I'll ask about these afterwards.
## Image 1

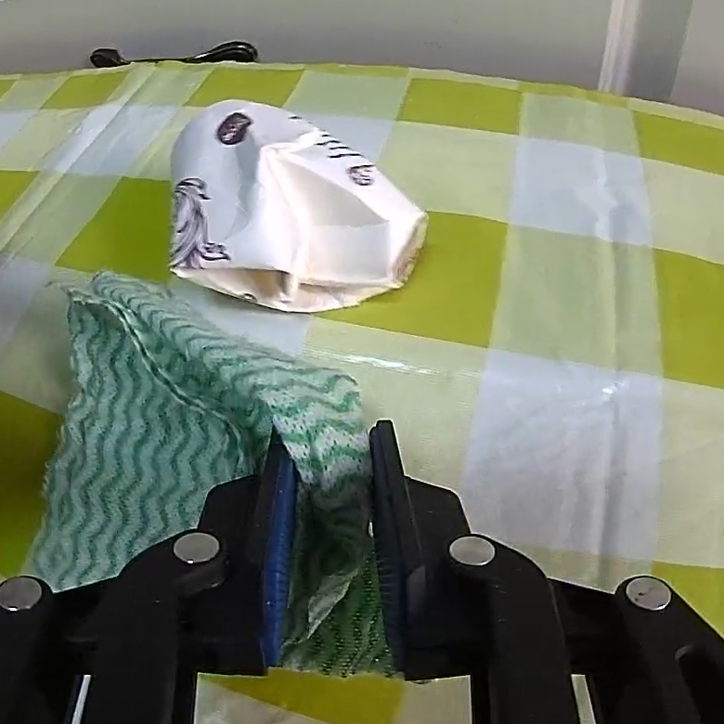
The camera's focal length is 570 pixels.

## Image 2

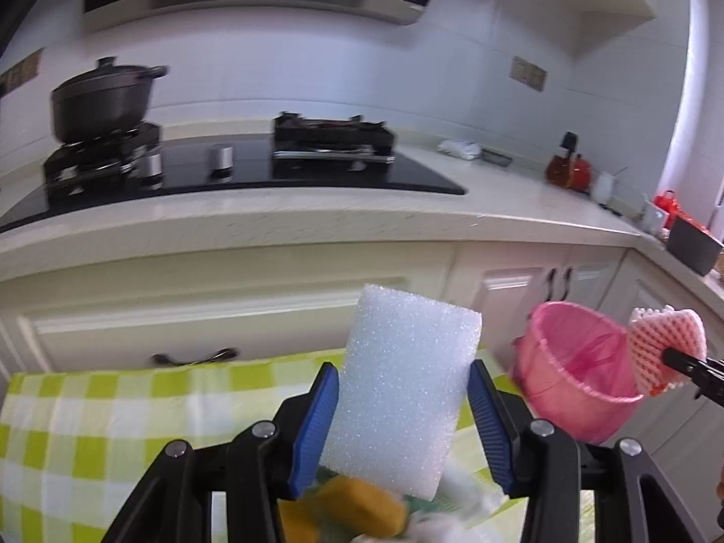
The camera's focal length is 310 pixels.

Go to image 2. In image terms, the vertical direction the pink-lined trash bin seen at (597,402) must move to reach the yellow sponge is down.
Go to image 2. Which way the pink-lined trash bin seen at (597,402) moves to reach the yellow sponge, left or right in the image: left.
